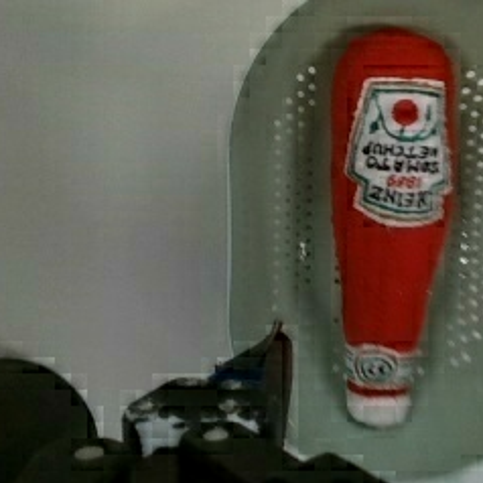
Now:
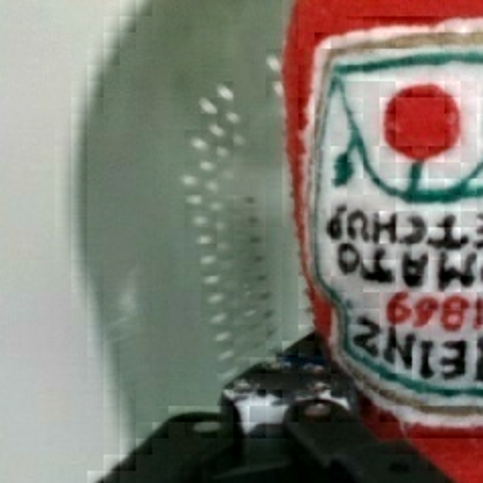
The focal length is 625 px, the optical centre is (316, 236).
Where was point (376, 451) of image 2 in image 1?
on the gripper
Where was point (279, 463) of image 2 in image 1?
on the gripper
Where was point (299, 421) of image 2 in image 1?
on the gripper
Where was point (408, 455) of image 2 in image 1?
on the gripper
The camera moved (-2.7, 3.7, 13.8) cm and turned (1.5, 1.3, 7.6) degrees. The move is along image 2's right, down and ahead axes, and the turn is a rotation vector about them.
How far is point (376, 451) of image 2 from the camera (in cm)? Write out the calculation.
Same point in image 1: it moves with the camera, so can't triangulate
Depth: about 9.0 cm
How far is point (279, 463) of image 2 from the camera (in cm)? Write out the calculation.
Same point in image 1: it moves with the camera, so can't triangulate
Depth: about 10.4 cm
